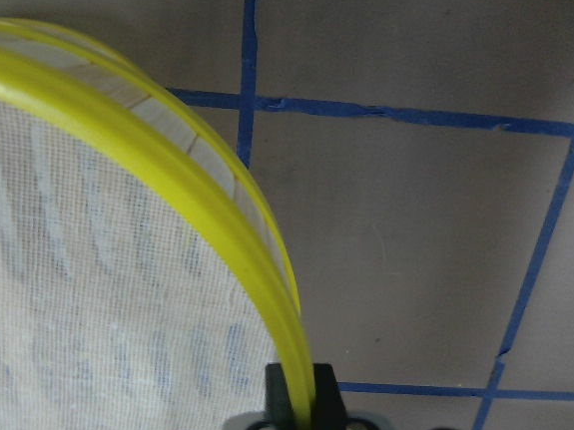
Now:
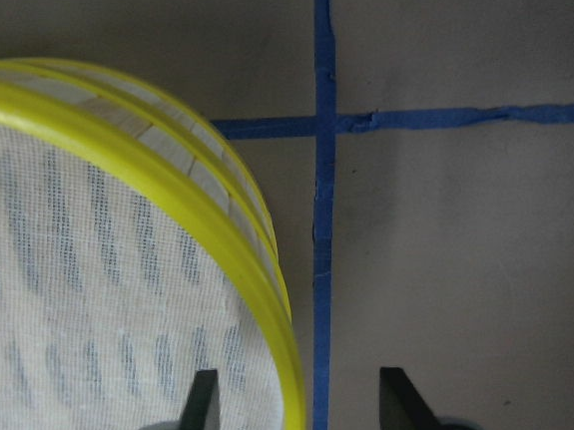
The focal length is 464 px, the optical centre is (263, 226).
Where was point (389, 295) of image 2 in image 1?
[288, 241]
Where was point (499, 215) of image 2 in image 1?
[374, 189]
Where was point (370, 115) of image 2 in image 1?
[280, 99]
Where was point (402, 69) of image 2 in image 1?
[306, 68]
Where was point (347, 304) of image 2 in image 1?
hidden
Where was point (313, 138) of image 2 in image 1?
[237, 111]
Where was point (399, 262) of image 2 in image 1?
[297, 216]
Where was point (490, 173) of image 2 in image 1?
[368, 155]
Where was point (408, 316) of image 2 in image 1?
[301, 259]
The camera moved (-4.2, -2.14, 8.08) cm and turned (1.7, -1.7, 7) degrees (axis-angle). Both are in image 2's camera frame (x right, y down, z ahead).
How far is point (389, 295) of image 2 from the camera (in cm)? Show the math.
Same point in image 1: (288, 241)
Lens distortion: small
Corrected for the turn = (288, 241) rotated by (-1.7, 1.7, -7) degrees = (304, 251)
Disparity in x = 304 - 389 = -85 px
Pixels from centre = 304 - 263 = 41 px
Depth = (focal length · move right - pixels from centre · move ahead) / disparity = (464 · (-4.2) - 41 · 8.08) / (-85) = (-1948.8 - 331.28) / (-85) = -2280.08 / (-85) = 26.8 cm
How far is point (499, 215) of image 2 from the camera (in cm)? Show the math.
Same point in image 1: (374, 189)
Lens distortion: small
Corrected for the turn = (374, 189) rotated by (-1.7, 1.7, -7) degrees = (384, 188)
Disparity in x = 384 - 499 = -115 px
Pixels from centre = 384 - 263 = 121 px
Depth = (focal length · move right - pixels from centre · move ahead) / disparity = (464 · (-4.2) - 121 · 8.08) / (-115) = (-1948.8 - 977.68) / (-115) = -2926.48 / (-115) = 25.4 cm
